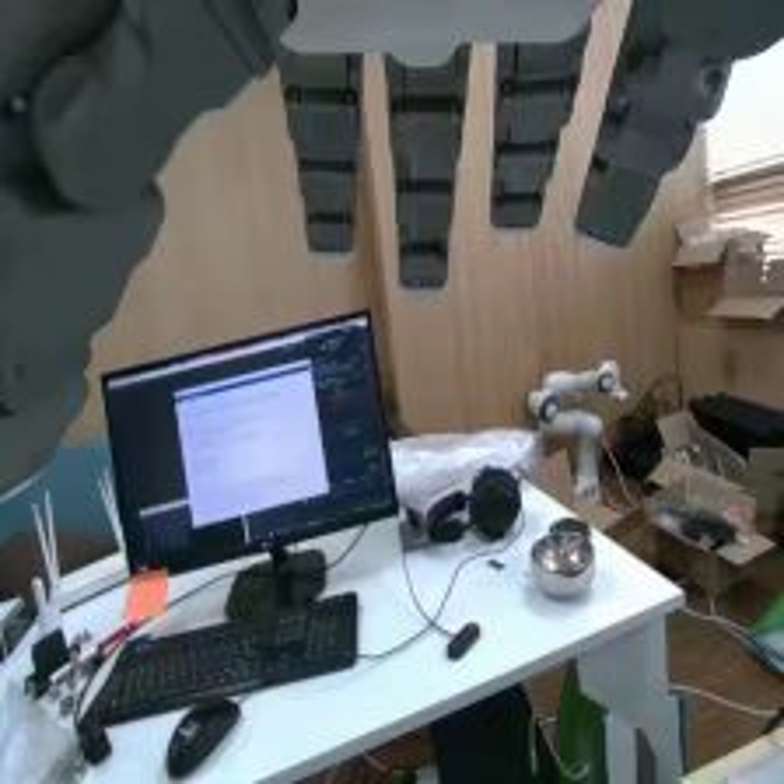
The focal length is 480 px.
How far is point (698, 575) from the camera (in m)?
1.98
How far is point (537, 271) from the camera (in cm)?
281.9
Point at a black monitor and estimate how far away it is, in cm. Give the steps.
Location: (271, 442)
Edges: (117, 475), (387, 435)
Apparent size = √((387 − 117)² + (475 − 435)²) = 273 px
Physical size ≈ 54.0 cm
Depth = focal length × physical size / apparent size = 480 × 54.0 / 273 = 94.9 cm
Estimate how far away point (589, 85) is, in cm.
286.3
